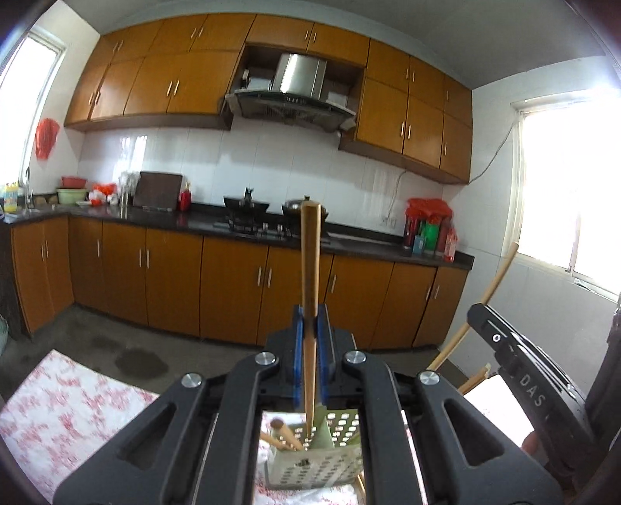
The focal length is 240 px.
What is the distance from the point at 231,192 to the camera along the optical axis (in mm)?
1711

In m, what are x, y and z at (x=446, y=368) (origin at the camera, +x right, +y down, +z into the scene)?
(1.075, 0.898, 1.491)

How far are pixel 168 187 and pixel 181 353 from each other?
120.7 cm

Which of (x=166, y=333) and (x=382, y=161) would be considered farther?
(x=382, y=161)

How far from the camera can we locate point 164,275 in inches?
47.67

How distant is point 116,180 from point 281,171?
148.8 cm

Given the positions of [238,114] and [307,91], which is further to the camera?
[238,114]

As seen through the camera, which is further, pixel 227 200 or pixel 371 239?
pixel 371 239

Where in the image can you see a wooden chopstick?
[311,256]

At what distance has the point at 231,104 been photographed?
4.280 feet

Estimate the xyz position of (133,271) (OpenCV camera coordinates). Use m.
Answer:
(-1.075, 0.108, 1.166)

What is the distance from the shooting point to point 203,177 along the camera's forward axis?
1.65 meters

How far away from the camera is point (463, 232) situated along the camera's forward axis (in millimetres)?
1706

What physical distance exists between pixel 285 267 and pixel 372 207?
1007 millimetres

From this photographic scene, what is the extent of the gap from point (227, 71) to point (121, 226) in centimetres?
119.6

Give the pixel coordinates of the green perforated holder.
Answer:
(322, 462)

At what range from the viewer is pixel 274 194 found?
5.810 feet

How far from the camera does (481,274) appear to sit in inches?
57.60

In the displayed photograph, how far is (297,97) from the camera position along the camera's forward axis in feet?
3.98
